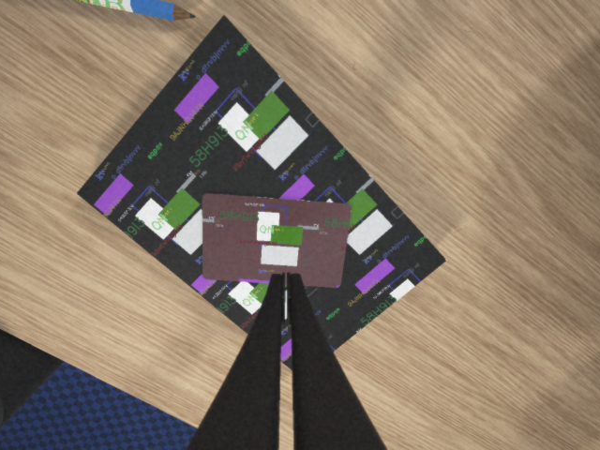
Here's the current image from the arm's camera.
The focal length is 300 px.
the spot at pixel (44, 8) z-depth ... 15 cm
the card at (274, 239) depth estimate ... 18 cm
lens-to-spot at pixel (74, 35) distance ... 16 cm
